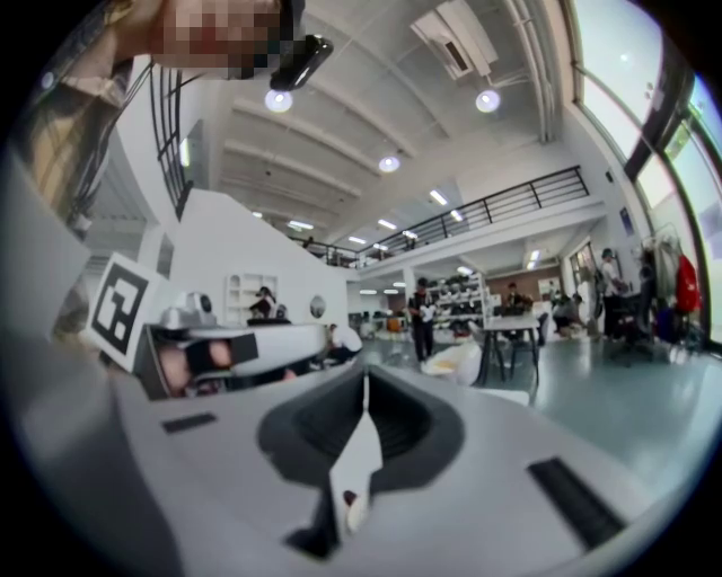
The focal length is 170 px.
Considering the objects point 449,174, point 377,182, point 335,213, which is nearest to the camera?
point 449,174

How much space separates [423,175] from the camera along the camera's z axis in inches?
191.19

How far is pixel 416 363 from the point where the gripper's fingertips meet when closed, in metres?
3.521

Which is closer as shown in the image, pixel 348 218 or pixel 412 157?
pixel 412 157

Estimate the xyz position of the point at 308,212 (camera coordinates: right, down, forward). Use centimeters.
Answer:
(-288.3, -358.1, 779.8)

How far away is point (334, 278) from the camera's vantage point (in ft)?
14.396

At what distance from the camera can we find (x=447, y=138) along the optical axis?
13.239ft

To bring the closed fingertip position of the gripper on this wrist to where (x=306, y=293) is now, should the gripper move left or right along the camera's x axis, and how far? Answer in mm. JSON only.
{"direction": "left", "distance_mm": 1350}

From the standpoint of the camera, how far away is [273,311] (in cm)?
244.3

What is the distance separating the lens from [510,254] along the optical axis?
4.250 m

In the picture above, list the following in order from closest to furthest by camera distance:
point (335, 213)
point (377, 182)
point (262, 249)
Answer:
point (262, 249)
point (377, 182)
point (335, 213)

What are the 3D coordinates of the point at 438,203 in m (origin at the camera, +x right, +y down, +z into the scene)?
(3.000, -3.405, 6.411)

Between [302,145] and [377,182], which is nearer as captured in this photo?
[302,145]

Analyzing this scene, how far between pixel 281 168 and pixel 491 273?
31.646 feet

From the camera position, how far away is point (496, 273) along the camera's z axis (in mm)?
6576

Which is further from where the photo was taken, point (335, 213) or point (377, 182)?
point (335, 213)

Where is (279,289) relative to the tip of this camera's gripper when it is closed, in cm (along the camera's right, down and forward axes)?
(-177.8, 4.2, 312.6)

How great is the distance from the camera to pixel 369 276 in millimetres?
6322

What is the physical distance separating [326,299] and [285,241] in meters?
1.654

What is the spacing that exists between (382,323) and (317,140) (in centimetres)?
784.4

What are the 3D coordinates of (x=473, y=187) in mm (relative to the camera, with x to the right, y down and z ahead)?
(2892, -2635, 3793)

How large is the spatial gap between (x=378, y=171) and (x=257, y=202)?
17.701 ft

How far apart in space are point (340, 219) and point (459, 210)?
5677mm

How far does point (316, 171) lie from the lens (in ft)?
17.679

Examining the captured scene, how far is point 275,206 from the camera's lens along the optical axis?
6.967 meters

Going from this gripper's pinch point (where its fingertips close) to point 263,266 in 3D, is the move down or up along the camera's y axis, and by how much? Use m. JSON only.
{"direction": "up", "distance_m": 0.412}

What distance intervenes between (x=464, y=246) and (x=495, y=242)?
75.7cm
